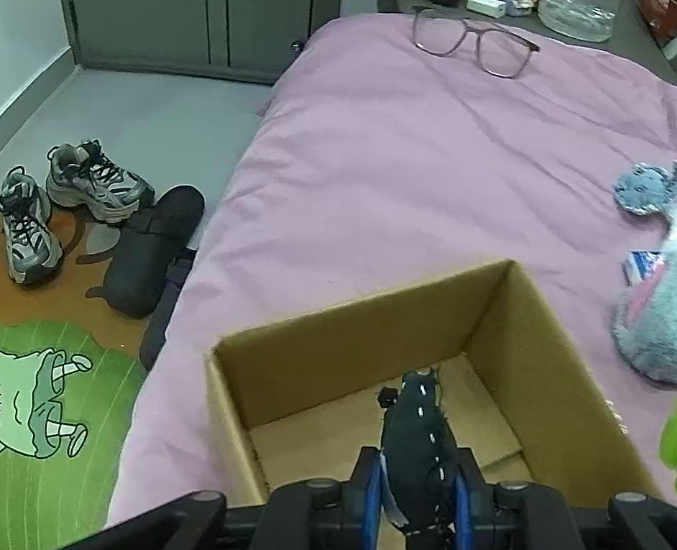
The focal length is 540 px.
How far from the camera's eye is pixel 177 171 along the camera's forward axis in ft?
3.67

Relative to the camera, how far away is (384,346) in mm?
272

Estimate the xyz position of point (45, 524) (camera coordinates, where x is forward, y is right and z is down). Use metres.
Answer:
(0.651, -0.454, 0.350)

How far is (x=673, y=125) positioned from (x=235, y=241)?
1.568ft

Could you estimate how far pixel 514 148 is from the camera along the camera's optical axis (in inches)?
17.61

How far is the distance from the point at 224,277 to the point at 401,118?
0.22 metres

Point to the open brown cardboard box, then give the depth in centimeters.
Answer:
(353,329), 24.7 centimeters

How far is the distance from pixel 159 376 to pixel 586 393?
241mm

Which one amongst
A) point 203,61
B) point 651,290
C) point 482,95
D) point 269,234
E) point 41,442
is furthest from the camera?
point 203,61

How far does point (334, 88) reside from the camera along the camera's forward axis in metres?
0.48

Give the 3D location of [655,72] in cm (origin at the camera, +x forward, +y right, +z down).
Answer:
(65.2, 45.3, -31.7)

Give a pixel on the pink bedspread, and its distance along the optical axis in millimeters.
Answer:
(424, 141), 444 millimeters

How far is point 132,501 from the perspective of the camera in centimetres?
26.0

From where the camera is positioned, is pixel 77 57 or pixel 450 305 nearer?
pixel 450 305

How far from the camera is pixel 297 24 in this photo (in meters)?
1.18

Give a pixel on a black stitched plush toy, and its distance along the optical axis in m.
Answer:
(421, 428), 0.124 m

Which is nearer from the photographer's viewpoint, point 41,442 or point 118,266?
point 41,442

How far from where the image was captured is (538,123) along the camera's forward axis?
469 millimetres

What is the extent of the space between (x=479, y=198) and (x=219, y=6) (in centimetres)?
105.4

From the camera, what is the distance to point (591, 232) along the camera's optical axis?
39.9cm
